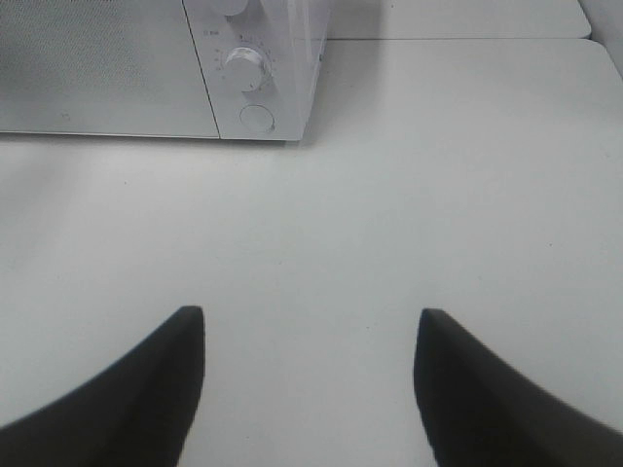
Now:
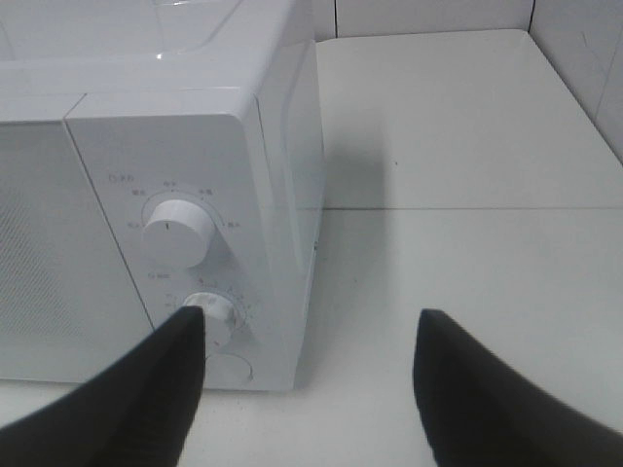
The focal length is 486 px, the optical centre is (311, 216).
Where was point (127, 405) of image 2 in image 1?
on the gripper
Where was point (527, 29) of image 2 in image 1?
out of view
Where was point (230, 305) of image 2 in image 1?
[260, 58]
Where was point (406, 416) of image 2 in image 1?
[382, 161]
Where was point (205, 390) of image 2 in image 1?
[238, 149]
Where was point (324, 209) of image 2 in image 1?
[328, 39]
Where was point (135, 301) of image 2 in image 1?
[193, 56]
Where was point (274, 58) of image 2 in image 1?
out of view
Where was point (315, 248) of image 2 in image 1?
[321, 62]
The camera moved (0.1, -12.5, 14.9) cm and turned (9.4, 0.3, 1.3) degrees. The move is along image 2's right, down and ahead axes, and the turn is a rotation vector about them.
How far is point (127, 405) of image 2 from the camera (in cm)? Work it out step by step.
In image 1: it moves with the camera, so can't triangulate
Depth by eye ≈ 7.9 cm
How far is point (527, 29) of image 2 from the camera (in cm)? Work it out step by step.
In image 1: out of view, so can't triangulate
Depth by eye ≈ 92.5 cm
